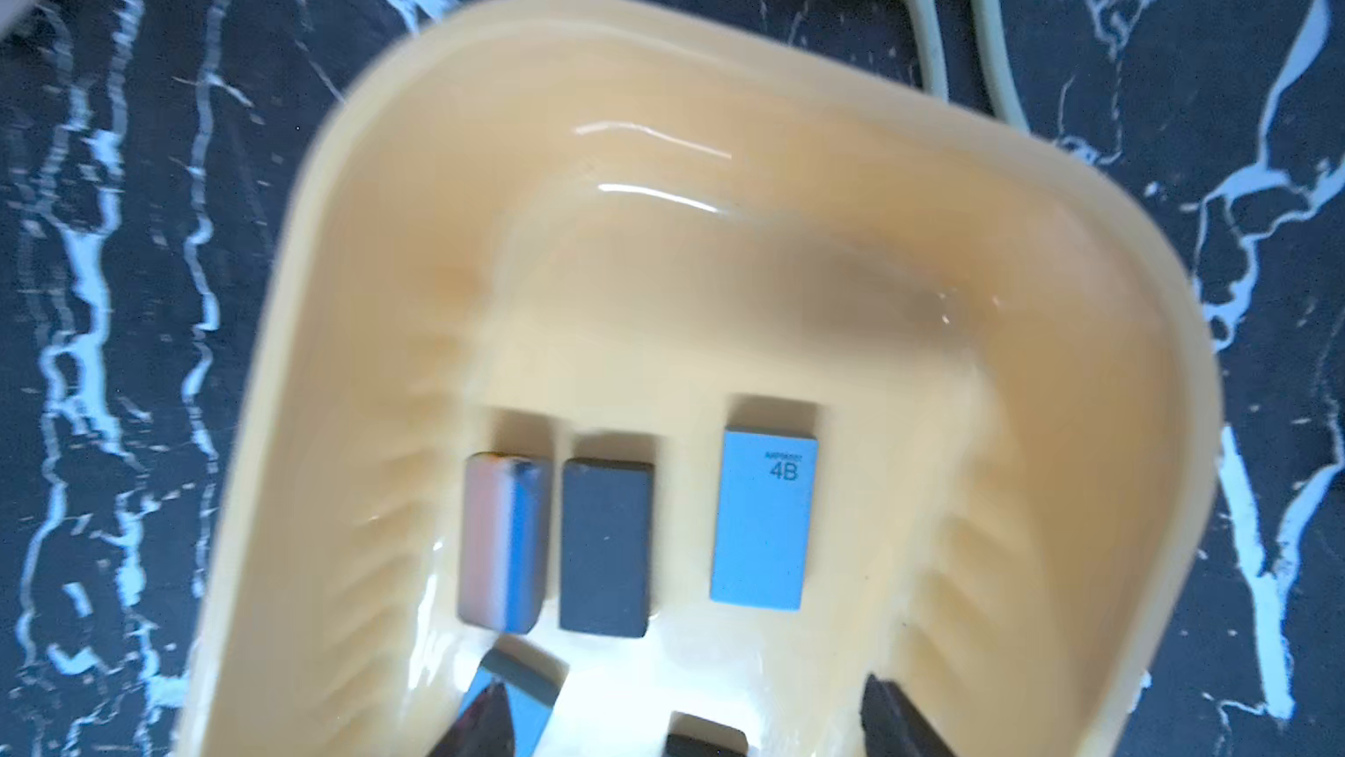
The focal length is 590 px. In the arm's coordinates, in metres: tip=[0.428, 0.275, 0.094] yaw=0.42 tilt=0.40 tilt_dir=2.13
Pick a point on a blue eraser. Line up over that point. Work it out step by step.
Blue eraser: pixel (766, 464)
Going straight down, the gripper lands at: (710, 560)
Gap right in the picture ~ 0.015 m
Gap up in the picture ~ 0.025 m
Picture right, in the arm's axes = (cos(yaw), sin(yaw)) = (cos(0.42), sin(0.42)) = (0.913, 0.408)
Picture up, in the arm's axes = (-sin(yaw), cos(yaw)) = (-0.408, 0.913)
Move = gap right * picture right + gap up * picture up = 0.015 * (0.913, 0.408) + 0.025 * (-0.408, 0.913) = (0.003, 0.029) m
Target = tip + move = (0.428, 0.275) + (0.003, 0.029) = (0.431, 0.304) m
Distance to move = sqrt(0.003**2 + 0.029**2) = 0.029 m
Lined up to begin with (within 0.02 m)? 0.029 >= 0.02, so no
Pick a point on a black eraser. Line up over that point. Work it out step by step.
Black eraser: pixel (608, 489)
Going straight down, the gripper lands at: (710, 560)
Gap right in the picture ~ -0.028 m
Gap up in the picture ~ 0.018 m
Picture right, in the arm's axes = (cos(yaw), sin(yaw)) = (cos(0.42), sin(0.42)) = (0.913, 0.408)
Picture up, in the arm's axes = (-sin(yaw), cos(yaw)) = (-0.408, 0.913)
Move = gap right * picture right + gap up * picture up = -0.028 * (0.913, 0.408) + 0.018 * (-0.408, 0.913) = (-0.033, 0.005) m
Target = tip + move = (0.428, 0.275) + (-0.033, 0.005) = (0.395, 0.280) m
Distance to move = sqrt((-0.033)**2 + 0.005**2) = 0.033 m
Lined up to begin with (within 0.02 m)? 0.033 >= 0.02, so no
